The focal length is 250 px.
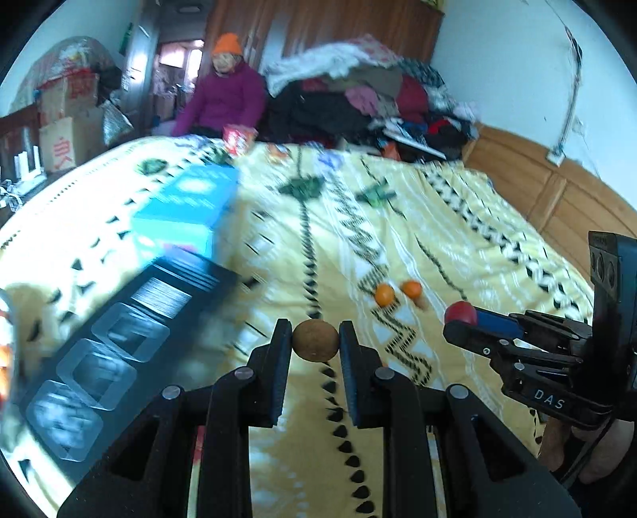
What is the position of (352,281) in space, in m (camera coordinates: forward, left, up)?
(0.412, -0.057, -0.028)

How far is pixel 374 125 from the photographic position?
129.7cm

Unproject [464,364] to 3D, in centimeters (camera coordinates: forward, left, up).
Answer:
(29.7, -21.8, -14.7)

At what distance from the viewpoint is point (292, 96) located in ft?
3.921

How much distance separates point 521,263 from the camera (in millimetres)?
524

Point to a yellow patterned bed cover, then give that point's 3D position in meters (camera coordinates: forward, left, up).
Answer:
(438, 223), at (0.742, -0.402, 0.139)

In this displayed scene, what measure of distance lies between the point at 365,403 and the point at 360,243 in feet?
1.521

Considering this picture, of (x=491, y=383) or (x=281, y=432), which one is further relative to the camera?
(x=491, y=383)

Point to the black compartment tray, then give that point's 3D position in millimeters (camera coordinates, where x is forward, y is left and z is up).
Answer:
(120, 347), at (93, 105, -43)

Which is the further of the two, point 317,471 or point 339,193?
point 339,193

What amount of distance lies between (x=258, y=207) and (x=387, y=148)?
113.7 centimetres

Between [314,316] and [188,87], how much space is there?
4.937m

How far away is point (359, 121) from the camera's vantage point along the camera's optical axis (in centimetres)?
127.3

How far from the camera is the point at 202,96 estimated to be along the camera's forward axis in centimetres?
111.1

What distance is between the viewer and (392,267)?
46.6 centimetres

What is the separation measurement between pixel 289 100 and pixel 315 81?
0.204 m

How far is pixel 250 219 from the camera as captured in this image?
0.460m

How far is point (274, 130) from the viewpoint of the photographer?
1286mm

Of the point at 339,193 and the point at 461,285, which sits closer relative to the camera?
the point at 461,285
